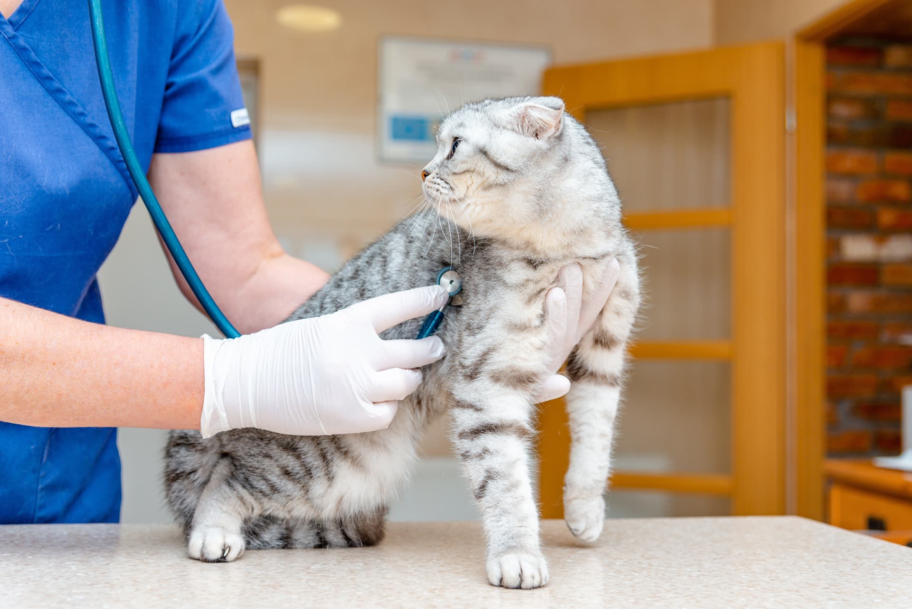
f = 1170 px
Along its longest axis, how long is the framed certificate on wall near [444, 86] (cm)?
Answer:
~31.9 cm
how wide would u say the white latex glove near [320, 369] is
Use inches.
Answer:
~3.4 in
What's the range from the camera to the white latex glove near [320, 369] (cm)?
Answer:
~85.0 cm
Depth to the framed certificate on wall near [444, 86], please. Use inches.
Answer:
~81.6 in
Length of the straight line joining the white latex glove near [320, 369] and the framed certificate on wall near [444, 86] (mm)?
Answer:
~1299 mm
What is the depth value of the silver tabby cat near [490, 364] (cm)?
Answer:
~85.6 cm
